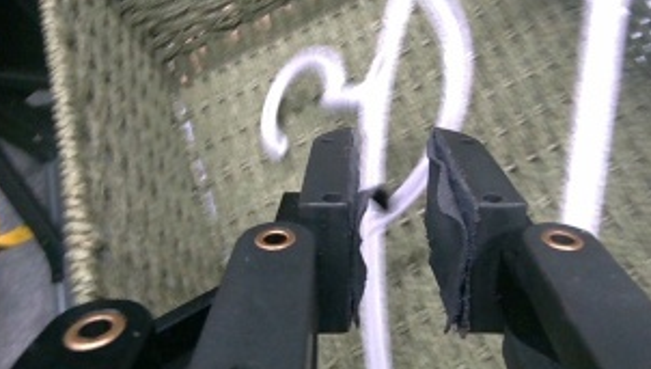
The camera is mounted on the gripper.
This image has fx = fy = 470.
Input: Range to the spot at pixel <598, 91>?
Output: 15.2 cm
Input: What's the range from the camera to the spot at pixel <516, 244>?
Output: 7.7 cm
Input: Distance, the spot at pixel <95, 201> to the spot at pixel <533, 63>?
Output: 23.3 cm
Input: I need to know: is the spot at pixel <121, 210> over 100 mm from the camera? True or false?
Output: true
